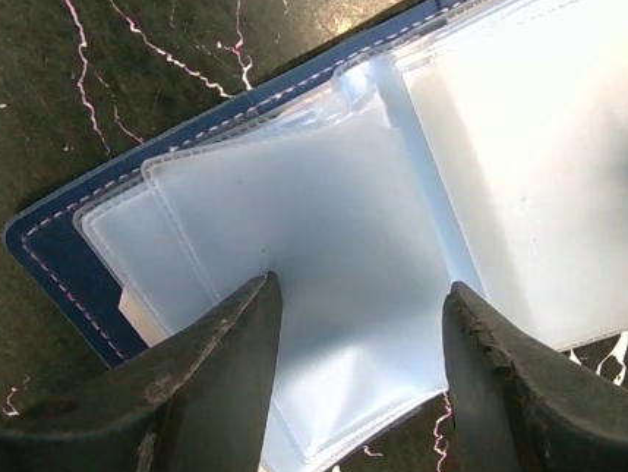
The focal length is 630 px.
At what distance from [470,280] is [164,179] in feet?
0.265

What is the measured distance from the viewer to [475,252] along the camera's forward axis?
157mm

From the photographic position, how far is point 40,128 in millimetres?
127

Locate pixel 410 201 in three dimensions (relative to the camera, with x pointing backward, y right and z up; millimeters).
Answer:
(-148, 23, 8)

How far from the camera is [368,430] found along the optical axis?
181 millimetres

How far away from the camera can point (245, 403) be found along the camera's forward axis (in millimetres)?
116

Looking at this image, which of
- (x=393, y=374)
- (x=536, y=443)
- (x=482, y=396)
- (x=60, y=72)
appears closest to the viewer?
(x=536, y=443)

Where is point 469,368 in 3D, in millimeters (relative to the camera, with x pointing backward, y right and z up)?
(-109, 27, -23)

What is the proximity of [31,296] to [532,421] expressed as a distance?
11.4 centimetres

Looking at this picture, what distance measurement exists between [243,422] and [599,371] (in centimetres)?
13.8

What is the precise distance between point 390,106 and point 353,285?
0.045 metres

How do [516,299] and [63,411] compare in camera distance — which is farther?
[516,299]

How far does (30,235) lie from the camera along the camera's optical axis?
136 mm

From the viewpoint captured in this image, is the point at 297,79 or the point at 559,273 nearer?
the point at 297,79

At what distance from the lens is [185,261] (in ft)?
0.468

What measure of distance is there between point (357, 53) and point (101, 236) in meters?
0.066

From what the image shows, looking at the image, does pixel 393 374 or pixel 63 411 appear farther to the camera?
pixel 393 374

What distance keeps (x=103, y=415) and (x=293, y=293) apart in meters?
0.082

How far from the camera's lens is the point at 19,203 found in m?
0.133

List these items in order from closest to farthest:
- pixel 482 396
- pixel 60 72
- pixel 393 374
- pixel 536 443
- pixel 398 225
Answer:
pixel 536 443 → pixel 482 396 → pixel 60 72 → pixel 398 225 → pixel 393 374

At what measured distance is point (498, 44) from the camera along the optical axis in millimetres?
134

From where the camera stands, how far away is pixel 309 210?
0.144 meters

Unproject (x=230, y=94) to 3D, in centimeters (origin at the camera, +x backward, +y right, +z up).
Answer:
(-13.2, -1.7, 2.9)
